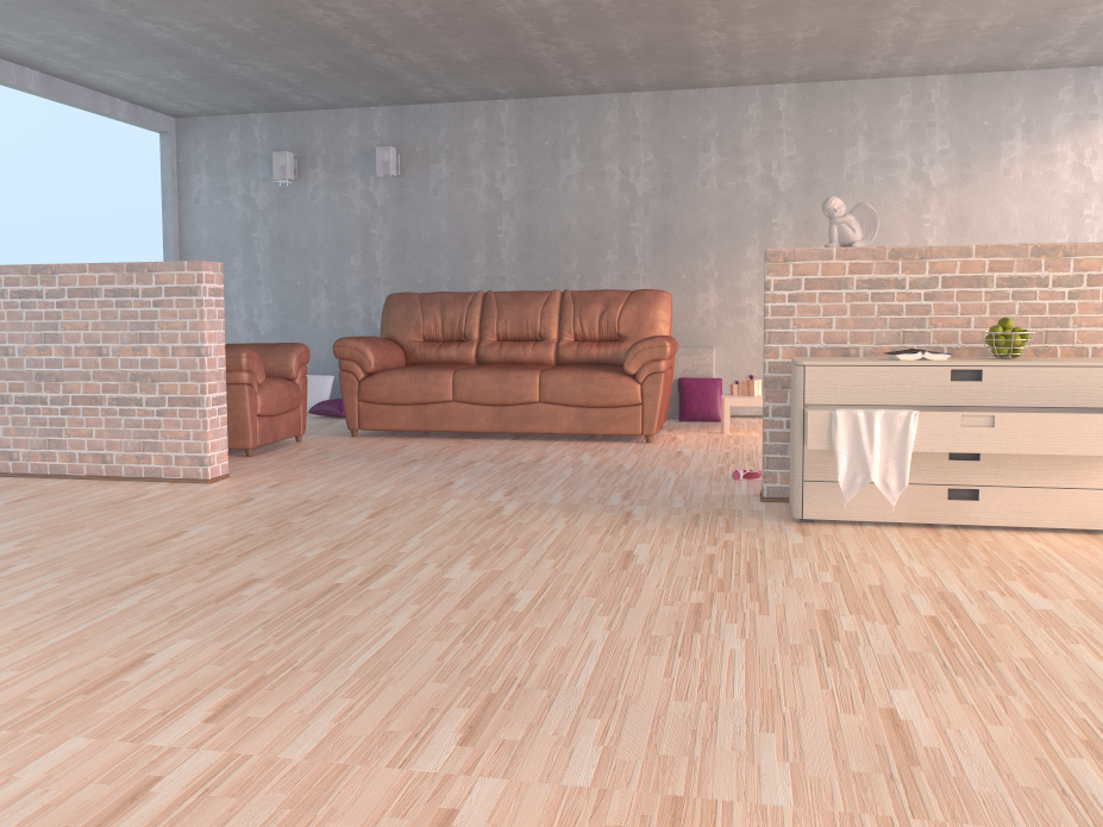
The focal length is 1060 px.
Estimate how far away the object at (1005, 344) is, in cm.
397.5
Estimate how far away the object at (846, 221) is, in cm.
436.9
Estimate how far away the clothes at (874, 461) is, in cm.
370.4
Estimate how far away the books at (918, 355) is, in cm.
399.5
